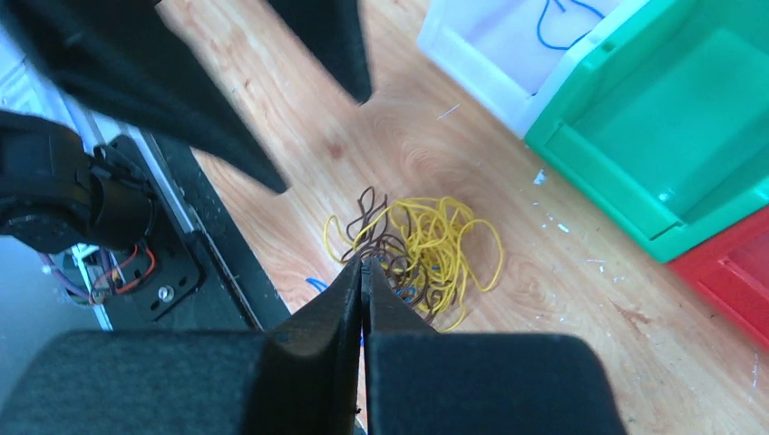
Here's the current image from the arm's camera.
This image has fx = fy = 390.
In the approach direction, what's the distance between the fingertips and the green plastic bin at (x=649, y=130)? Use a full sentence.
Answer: Ignoring sideways offset, the green plastic bin at (x=649, y=130) is ahead of the fingertips along the gripper's axis by 15 centimeters.
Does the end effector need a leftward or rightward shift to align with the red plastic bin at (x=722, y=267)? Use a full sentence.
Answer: To grasp the red plastic bin at (x=722, y=267), the jaws have to slide right.
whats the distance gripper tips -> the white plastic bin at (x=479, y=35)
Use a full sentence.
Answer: The distance separating the white plastic bin at (x=479, y=35) from the fingertips is 28 centimeters.
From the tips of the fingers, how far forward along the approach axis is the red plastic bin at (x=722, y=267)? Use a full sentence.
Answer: The red plastic bin at (x=722, y=267) lies ahead of the gripper tips, along the gripper axis, by 4 centimeters.
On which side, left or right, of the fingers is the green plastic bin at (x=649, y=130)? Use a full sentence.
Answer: The side of the gripper that the green plastic bin at (x=649, y=130) is on is the right.
